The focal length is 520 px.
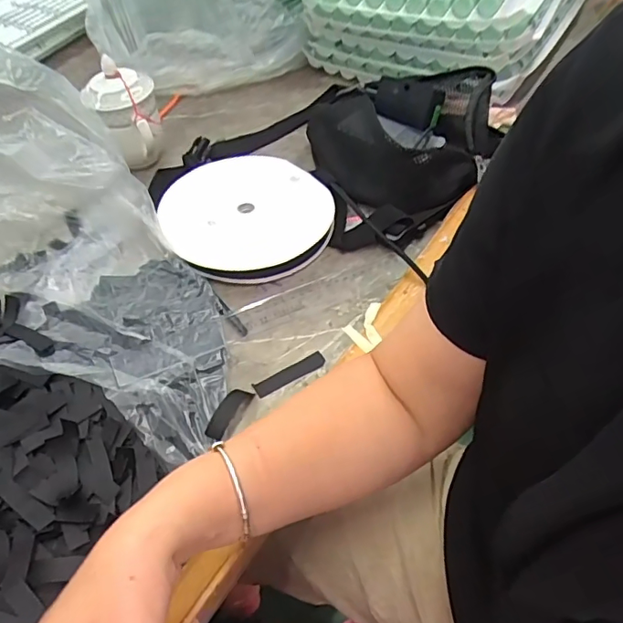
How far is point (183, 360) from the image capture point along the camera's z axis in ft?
1.539

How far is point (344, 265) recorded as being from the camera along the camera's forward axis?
55.7cm

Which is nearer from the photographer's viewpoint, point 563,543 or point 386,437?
point 563,543

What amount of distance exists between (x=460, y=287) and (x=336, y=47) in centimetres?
63.6

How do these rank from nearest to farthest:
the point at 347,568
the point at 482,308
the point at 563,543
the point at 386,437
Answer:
the point at 563,543, the point at 482,308, the point at 386,437, the point at 347,568

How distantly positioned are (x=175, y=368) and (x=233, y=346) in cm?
6.1

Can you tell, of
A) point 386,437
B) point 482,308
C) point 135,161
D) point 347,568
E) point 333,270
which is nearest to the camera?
point 482,308

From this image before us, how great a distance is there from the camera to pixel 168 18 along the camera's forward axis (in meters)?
0.782

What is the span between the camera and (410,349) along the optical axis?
339 mm

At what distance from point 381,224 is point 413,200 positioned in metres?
0.048

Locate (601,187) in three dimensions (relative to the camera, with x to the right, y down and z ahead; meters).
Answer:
(0.122, -0.051, 0.228)

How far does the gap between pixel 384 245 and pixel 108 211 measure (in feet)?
0.988

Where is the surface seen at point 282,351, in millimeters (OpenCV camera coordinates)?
(-28, 38, 487)

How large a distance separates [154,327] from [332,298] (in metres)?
0.178

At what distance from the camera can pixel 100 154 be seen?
0.574 metres

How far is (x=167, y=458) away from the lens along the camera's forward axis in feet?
1.332

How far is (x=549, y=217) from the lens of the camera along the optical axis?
0.808ft

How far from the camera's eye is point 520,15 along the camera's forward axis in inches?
26.75

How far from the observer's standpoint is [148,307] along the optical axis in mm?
508

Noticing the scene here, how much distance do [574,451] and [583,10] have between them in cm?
92.3

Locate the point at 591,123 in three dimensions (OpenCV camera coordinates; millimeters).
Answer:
(116, -78, 228)

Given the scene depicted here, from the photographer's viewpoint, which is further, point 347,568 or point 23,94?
point 23,94

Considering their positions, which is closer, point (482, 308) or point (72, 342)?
point (482, 308)
